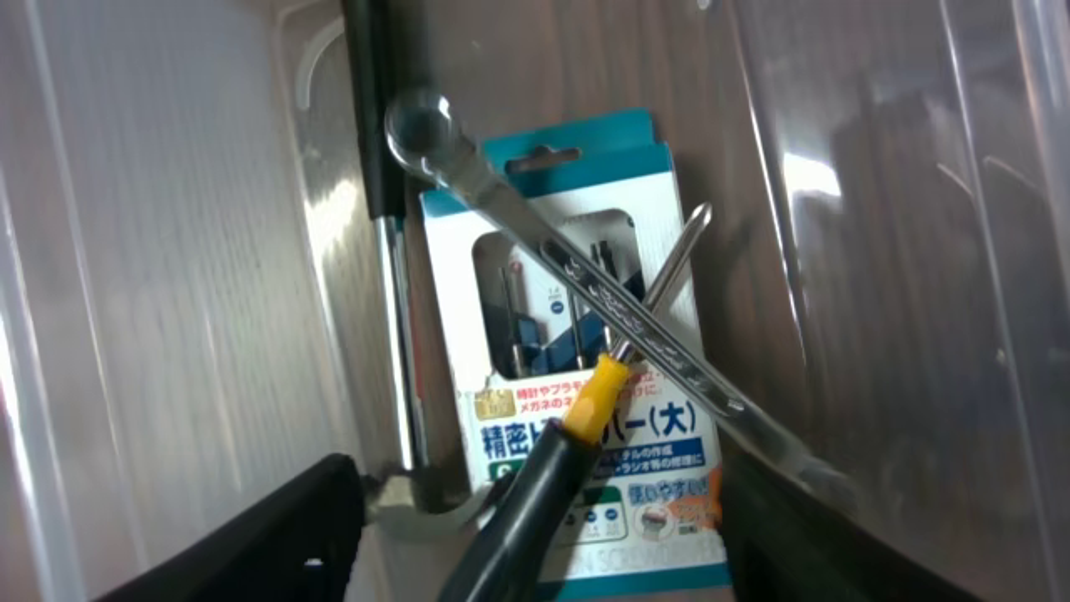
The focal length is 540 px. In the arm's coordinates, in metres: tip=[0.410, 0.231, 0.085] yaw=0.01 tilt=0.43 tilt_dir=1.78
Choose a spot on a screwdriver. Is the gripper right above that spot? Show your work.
Screwdriver: pixel (495, 574)
Spot straight below the gripper: (549, 419)
Error right in the picture ~ -0.013 m
Error up in the picture ~ -0.040 m
Picture right, in the arm's axes = (cos(yaw), sin(yaw)) = (cos(0.01), sin(0.01)) = (1.000, 0.010)
Picture up, in the arm's axes = (-sin(yaw), cos(yaw)) = (-0.010, 1.000)
Move = error right * picture right + error up * picture up = -0.013 * (1.000, 0.010) + (-0.040) * (-0.010, 1.000) = (-0.013, -0.040) m
Goal = tip + move = (0.410, 0.231) + (-0.013, -0.040) = (0.397, 0.191) m
Length of the move = sqrt((-0.013)**2 + (-0.040)**2) = 0.042 m
Lined up (within 0.02 m)? 0.042 >= 0.02, so no
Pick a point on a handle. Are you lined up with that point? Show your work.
Handle: pixel (370, 142)
Spot straight below the gripper: (549, 419)
Error right in the picture ~ -0.059 m
Error up in the picture ~ 0.084 m
Picture right, in the arm's axes = (cos(yaw), sin(yaw)) = (cos(0.01), sin(0.01)) = (1.000, 0.010)
Picture up, in the arm's axes = (-sin(yaw), cos(yaw)) = (-0.010, 1.000)
Move = error right * picture right + error up * picture up = -0.059 * (1.000, 0.010) + 0.084 * (-0.010, 1.000) = (-0.060, 0.083) m
Goal = tip + move = (0.410, 0.231) + (-0.060, 0.083) = (0.350, 0.314) m
Length of the move = sqrt((-0.060)**2 + 0.083**2) = 0.102 m
Lined up (within 0.02 m)? 0.102 >= 0.02, so no
